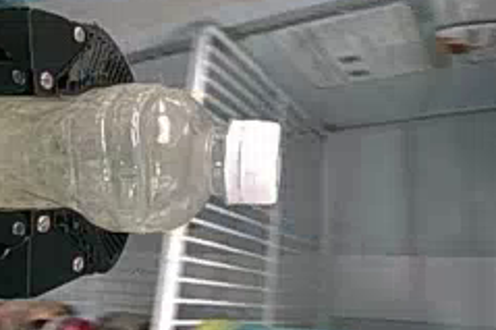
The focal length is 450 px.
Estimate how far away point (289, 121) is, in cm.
59.2
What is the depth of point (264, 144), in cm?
14.7
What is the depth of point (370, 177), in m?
0.675
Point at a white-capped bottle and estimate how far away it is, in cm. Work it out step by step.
Pixel: (121, 154)
Edges: (90, 92), (90, 218)
Size in pixels = 218 - 92 = 126 px
Actual size ≈ 3.8 cm
Distance from the camera = focal length * actual size / size in pixels = 450 * 3.8 / 126 = 13.6 cm
